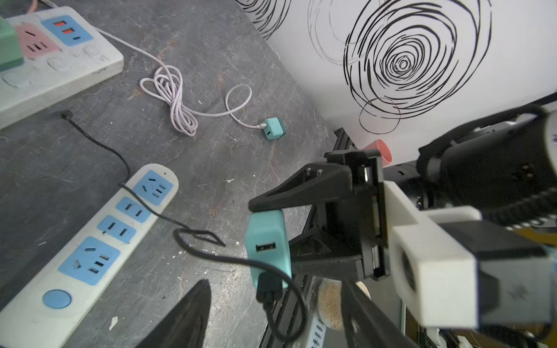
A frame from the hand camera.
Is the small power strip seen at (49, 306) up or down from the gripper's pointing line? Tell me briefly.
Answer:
Move the gripper down.
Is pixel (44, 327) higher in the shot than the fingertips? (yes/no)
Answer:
No.
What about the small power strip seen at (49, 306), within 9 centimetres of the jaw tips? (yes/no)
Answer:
No.
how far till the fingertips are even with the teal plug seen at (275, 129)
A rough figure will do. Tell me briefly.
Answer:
Approx. 37 centimetres.
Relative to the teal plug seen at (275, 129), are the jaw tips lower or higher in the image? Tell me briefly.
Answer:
In the image, the jaw tips appear lower than the teal plug seen at (275, 129).
